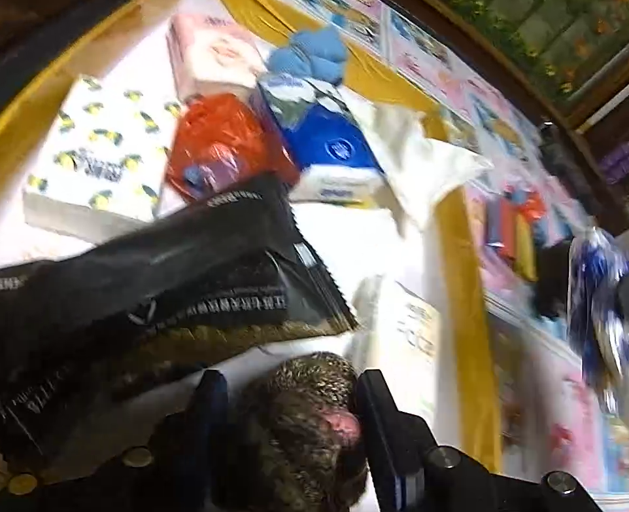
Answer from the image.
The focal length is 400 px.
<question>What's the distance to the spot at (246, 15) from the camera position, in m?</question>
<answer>0.253 m</answer>
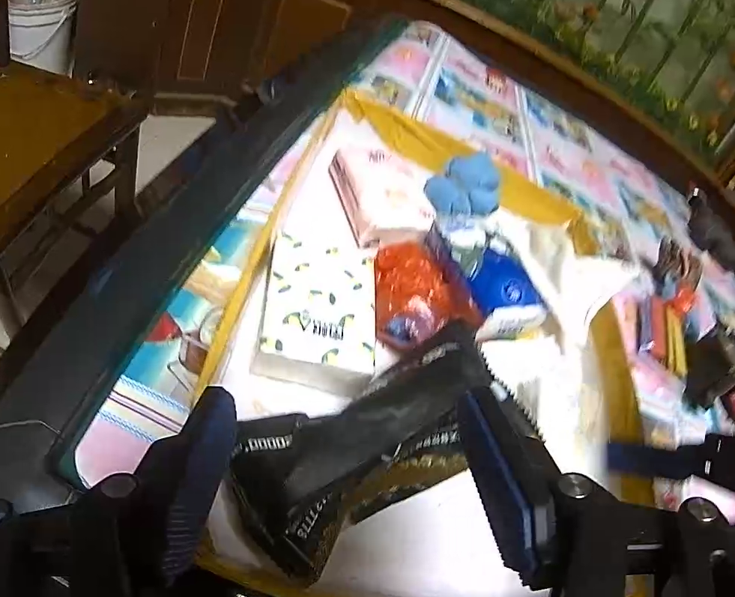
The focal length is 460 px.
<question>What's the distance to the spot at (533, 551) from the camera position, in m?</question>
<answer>0.068 m</answer>
